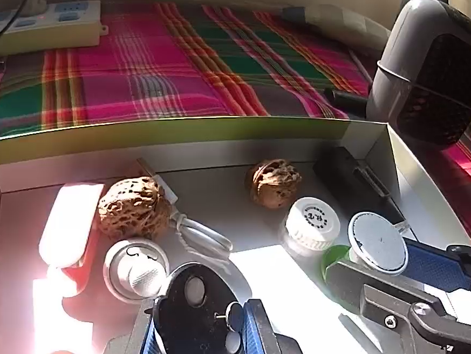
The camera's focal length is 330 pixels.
Q: If you pan a magnifier upward starting at the photo's bottom edge, which of the power strip or the large rough walnut located at (134,208) does it pass over first?
A: the large rough walnut
Q: If a robot cleared objects in order of distance from the camera, nearest first, would the power strip be cleared before the black oval disc?
A: no
Q: Which side of the large rough walnut located at (134,208) needs a block so the power strip can't slide sideways into it, left or right, from the camera's view?
A: left
Q: In image pixels, stepping by dx = x of the black oval disc minus x of the white bar moves you which way, right or left?
A: right
Q: If the power strip and the large rough walnut located at (134,208) were lined up directly in front of the lens without changing how far each is from it, which would stay fully visible, the large rough walnut located at (134,208) or the power strip?
A: the large rough walnut
Q: Would a right-to-left scan of this photo reach the black oval disc before the white bar?
A: yes
